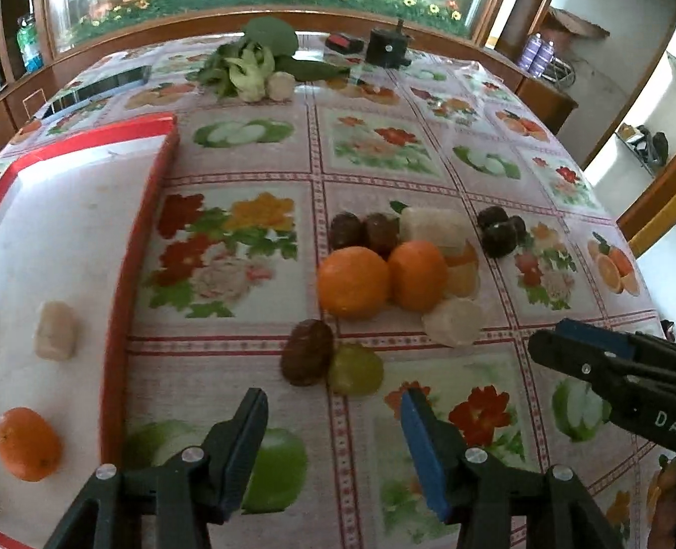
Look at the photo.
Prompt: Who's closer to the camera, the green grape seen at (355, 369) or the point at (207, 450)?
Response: The point at (207, 450).

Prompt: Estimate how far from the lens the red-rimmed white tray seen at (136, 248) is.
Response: Roughly 13.7 centimeters.

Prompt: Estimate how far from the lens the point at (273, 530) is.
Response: Roughly 9.6 centimeters.

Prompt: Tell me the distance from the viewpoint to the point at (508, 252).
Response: Roughly 20.3 centimeters.

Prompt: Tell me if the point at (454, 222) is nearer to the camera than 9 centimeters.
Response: No.

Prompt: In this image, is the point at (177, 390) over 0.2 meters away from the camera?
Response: No.

